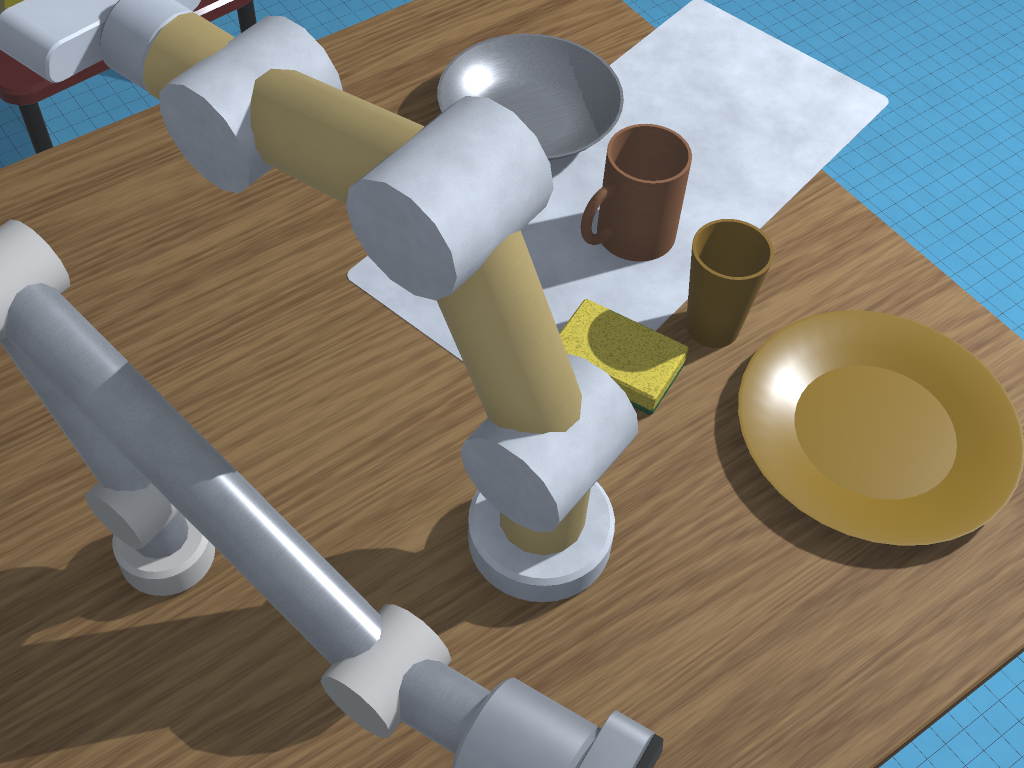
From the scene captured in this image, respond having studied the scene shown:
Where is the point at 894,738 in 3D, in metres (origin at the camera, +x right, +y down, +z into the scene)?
(0.276, 0.256, 0.906)

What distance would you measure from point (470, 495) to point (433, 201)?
362 mm

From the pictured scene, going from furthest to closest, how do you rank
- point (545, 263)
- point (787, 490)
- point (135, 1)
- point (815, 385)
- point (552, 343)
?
point (545, 263) > point (815, 385) > point (787, 490) > point (135, 1) > point (552, 343)

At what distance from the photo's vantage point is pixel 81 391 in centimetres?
75.7

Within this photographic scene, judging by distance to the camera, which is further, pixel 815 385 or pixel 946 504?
pixel 815 385

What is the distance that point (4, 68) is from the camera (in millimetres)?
1841

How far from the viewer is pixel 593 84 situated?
1.282 m

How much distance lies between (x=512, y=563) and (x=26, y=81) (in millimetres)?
1271

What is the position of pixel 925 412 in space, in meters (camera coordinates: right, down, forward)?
(0.353, 0.024, 1.073)

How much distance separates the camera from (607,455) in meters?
0.862

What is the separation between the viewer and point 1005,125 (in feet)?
8.295

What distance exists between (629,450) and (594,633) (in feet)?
0.554

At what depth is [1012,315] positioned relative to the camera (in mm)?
2233

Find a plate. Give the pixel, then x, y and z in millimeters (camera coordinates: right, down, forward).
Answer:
(881, 427), at (312, 37, 1062)

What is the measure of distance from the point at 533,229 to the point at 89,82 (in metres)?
1.643

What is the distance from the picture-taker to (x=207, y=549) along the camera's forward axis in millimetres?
948

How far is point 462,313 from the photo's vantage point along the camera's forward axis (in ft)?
2.554

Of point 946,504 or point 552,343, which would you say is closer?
point 552,343

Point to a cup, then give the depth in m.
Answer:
[721, 294], 1.042 m
